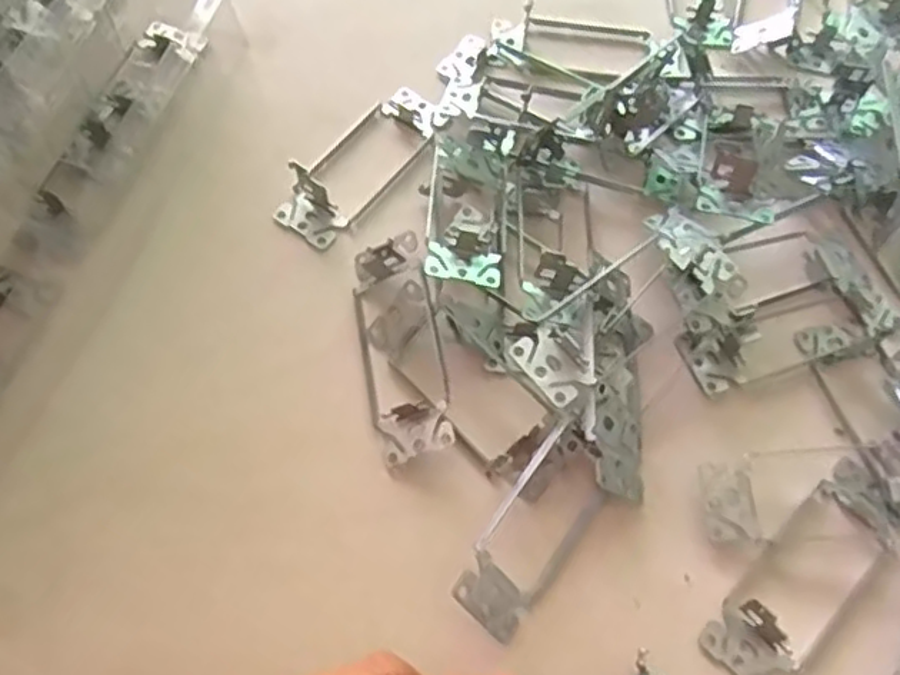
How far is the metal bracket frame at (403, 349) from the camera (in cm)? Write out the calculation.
Edge pixels: (384, 240), (418, 455)
Real span: about 9.4 cm
Apparent span = sqrt((418 - 384)^2 + (455 - 240)^2) = 218 px
Focal length: about 810 px
Distance = focal length * real span / apparent span = 810 * 9.4 / 218 = 34.9 cm
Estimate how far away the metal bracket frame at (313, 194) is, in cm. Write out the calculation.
Edge pixels: (419, 94), (284, 229)
Real span: about 9.6 cm
Apparent span = sqrt((419 - 284)^2 + (229 - 94)^2) = 191 px
Distance = focal length * real span / apparent span = 810 * 9.6 / 191 = 40.7 cm
